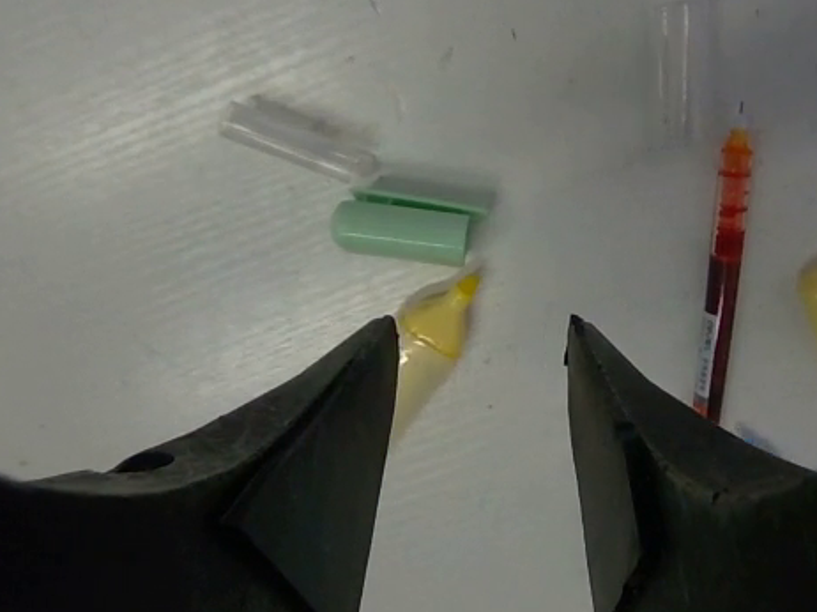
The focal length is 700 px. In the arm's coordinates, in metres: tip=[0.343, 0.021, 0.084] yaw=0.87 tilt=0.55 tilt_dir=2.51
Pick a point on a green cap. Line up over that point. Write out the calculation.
Green cap: at (370, 229)
Spot straight below the gripper: (498, 235)
Gap right in the picture ≈ -0.036 m
Gap up in the picture ≈ 0.006 m
Picture right, in the arm's axes = (cos(yaw), sin(yaw)) = (cos(0.87), sin(0.87)) = (0.645, 0.764)
Picture up, in the arm's axes = (-sin(yaw), cos(yaw)) = (-0.764, 0.645)
Move = gap right · picture right + gap up · picture up = -0.036 · (0.645, 0.764) + 0.006 · (-0.764, 0.645) = (-0.028, -0.024) m
Target = tip + move = (0.343, 0.021) + (-0.028, -0.024) = (0.315, -0.003) m
Distance to move = √((-0.028)² + (-0.024)²) = 0.037 m
Lined up before moving (within 0.02 m)? 0.037 ≥ 0.02, so no
